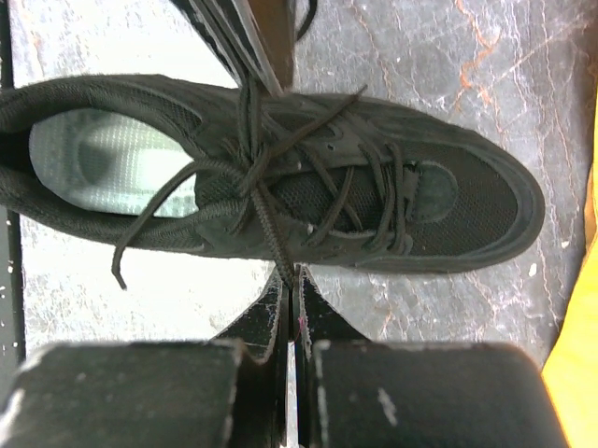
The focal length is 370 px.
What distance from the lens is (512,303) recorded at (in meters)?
0.249

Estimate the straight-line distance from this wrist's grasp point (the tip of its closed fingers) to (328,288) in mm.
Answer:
105

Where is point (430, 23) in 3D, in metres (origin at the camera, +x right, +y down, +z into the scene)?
(0.086, -0.130, 0.234)

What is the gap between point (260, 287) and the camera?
0.819ft

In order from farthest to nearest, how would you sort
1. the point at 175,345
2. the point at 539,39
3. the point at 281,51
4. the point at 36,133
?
the point at 539,39 → the point at 36,133 → the point at 281,51 → the point at 175,345

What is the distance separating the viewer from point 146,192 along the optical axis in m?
0.197

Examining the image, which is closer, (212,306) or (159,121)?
(159,121)

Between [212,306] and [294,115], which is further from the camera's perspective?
[212,306]

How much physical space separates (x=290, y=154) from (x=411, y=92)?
13.2 centimetres

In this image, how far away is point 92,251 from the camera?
0.248 m

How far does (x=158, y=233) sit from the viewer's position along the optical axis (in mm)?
150

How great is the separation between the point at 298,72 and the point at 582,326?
247 mm

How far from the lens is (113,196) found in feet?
0.636

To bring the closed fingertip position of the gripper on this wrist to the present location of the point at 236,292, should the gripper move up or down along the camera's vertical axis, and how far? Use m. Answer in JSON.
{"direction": "down", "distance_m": 0.026}

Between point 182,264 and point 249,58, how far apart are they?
0.559ft

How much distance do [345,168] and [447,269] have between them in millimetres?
83

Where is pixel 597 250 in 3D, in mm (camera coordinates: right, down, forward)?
(187, 16, 226)

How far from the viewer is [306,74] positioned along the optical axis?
237 mm

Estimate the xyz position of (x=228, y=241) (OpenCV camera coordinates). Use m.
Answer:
(-0.027, 0.006, 0.142)

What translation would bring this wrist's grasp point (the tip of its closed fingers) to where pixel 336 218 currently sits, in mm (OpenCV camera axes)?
(18, -23, 3)

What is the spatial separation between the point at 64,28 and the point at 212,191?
0.191 metres

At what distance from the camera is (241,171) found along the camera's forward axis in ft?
0.432

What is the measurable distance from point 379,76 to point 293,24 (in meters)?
0.130

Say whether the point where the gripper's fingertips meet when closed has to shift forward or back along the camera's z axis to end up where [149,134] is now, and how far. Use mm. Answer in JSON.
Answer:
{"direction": "forward", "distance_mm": 41}

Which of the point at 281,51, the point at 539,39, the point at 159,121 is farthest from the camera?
the point at 539,39

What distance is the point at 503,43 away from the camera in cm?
23.5
